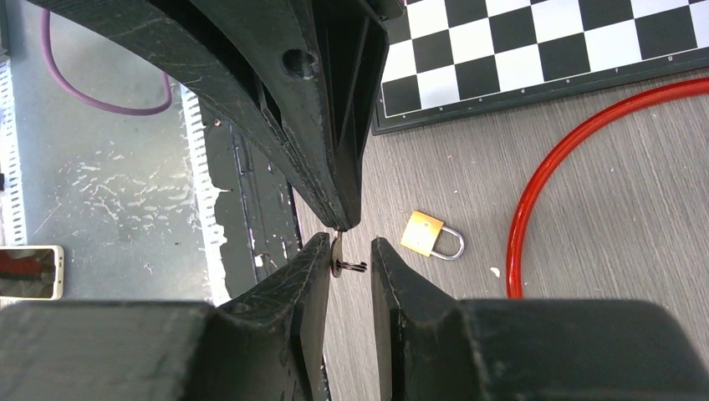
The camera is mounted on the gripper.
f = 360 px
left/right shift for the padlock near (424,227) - 0.067 meters right.
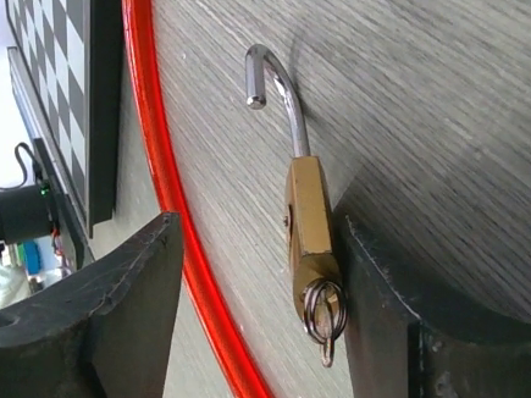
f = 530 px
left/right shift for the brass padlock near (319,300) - 0.016 meters right.
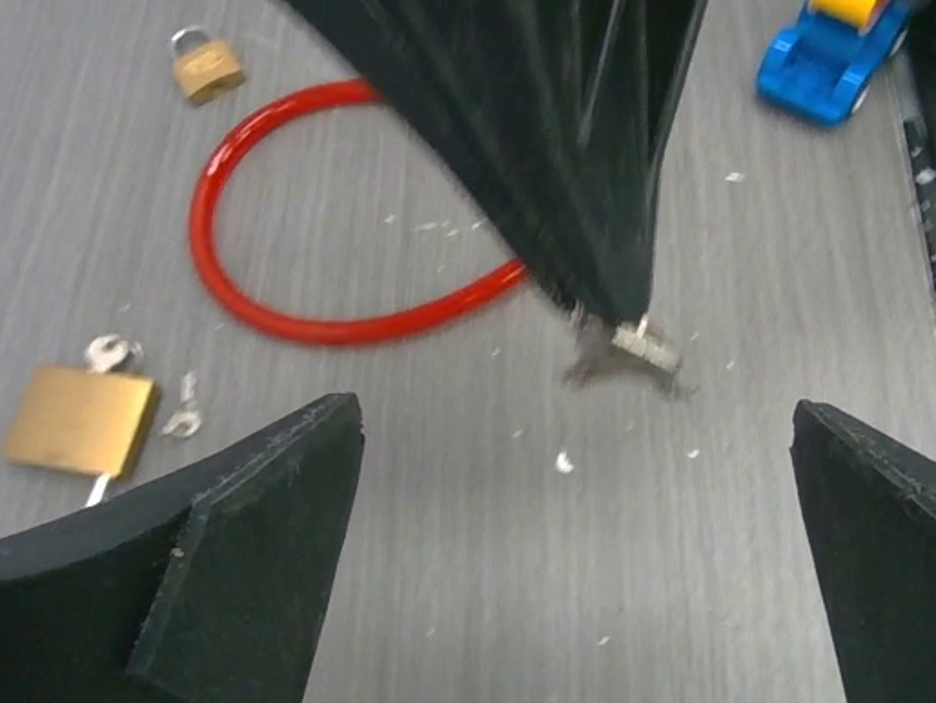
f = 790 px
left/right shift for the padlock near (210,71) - 0.227 meters left.
